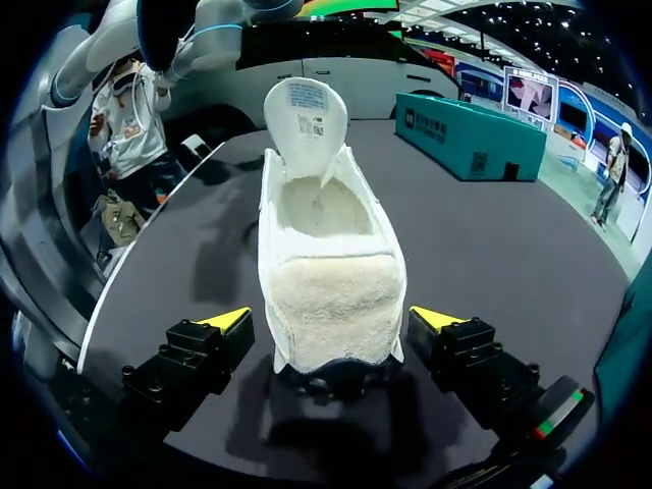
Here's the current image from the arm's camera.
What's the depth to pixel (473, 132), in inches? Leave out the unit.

11.5

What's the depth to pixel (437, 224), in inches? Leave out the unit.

10.0

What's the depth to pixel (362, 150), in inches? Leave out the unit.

19.3

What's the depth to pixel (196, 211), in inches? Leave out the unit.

13.0

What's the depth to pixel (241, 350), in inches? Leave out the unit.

3.6

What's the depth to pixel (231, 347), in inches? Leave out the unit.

3.1

